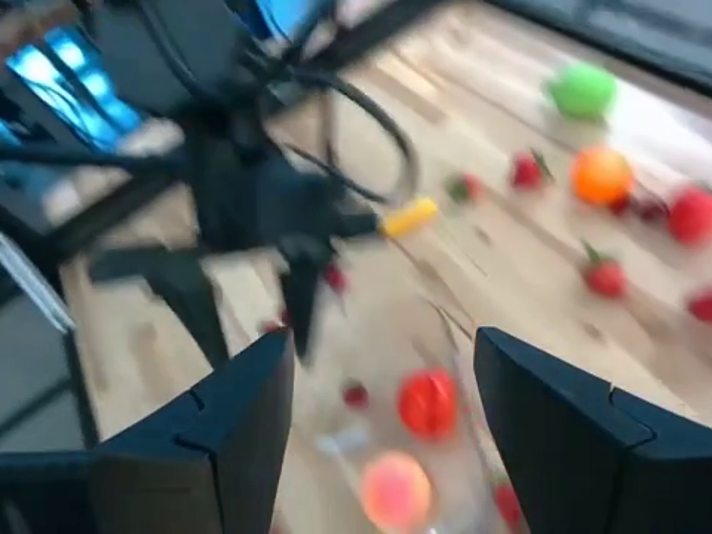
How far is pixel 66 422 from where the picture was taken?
20.92 inches

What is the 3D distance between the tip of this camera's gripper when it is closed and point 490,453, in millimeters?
325

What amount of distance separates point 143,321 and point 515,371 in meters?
0.570

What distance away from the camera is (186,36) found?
21.4 cm

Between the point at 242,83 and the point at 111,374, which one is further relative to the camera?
the point at 111,374

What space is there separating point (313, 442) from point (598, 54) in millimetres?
559

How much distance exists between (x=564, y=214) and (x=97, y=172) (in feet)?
2.321

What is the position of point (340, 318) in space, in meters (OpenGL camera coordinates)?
(-0.016, -0.053, -0.499)

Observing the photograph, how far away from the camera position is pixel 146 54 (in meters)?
0.213

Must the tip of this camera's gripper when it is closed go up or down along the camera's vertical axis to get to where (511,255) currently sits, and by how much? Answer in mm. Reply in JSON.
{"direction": "up", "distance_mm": 29}

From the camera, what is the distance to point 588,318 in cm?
42.4

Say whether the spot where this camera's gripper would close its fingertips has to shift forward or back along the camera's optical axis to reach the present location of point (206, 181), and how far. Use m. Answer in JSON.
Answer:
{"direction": "forward", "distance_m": 0.177}

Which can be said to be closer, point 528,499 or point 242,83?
point 528,499

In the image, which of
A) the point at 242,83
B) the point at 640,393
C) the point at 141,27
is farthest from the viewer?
the point at 640,393

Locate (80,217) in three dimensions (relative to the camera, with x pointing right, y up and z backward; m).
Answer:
(-0.404, 0.073, -0.701)

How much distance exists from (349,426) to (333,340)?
8.9cm

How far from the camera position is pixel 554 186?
1.664 ft

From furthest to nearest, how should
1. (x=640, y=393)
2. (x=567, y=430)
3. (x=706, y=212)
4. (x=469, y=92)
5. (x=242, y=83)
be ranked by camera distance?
(x=469, y=92), (x=706, y=212), (x=640, y=393), (x=242, y=83), (x=567, y=430)

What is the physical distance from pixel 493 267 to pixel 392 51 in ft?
1.358

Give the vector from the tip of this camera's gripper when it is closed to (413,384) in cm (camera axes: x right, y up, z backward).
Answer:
(3.6, -7.6, -27.8)

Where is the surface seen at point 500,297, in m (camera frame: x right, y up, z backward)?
(0.137, -0.029, -0.460)

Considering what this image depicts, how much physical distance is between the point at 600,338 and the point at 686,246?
120 millimetres

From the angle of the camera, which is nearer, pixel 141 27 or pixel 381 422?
pixel 141 27

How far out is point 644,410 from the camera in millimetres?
68

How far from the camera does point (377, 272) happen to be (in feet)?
1.690

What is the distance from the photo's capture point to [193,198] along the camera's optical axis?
29.6cm

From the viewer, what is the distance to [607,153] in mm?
467
